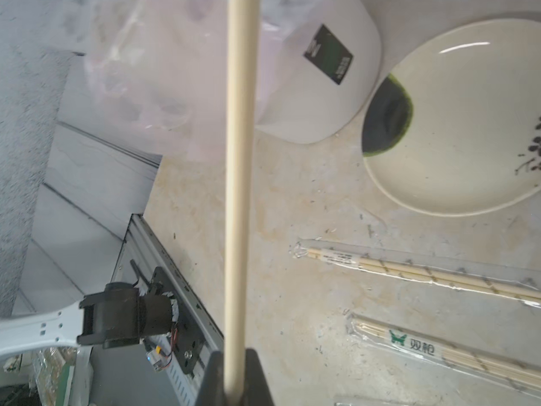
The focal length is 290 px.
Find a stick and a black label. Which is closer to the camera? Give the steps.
Stick: at (245, 61), depth: about 5.5 cm
Black label: at (327, 54), depth: about 24.0 cm
Comparison: 5.5 < 24.0
Closer: stick
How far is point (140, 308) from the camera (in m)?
0.455
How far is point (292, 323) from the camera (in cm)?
33.2
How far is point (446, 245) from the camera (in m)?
0.236
